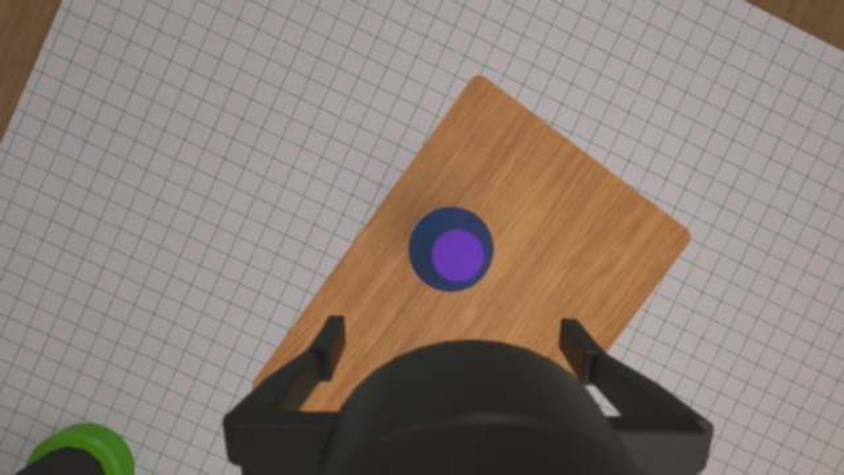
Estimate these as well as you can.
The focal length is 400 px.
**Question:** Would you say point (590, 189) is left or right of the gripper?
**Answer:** Right.

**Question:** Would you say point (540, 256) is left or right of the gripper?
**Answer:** Right.

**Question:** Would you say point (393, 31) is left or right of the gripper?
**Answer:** Left.

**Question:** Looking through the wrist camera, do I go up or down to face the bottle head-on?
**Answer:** Up.

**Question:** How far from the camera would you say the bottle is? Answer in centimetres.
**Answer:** 23.4 centimetres.

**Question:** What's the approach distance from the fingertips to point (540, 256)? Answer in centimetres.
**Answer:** 22.7 centimetres.

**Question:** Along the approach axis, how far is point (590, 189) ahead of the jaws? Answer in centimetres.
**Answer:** 24.2 centimetres.

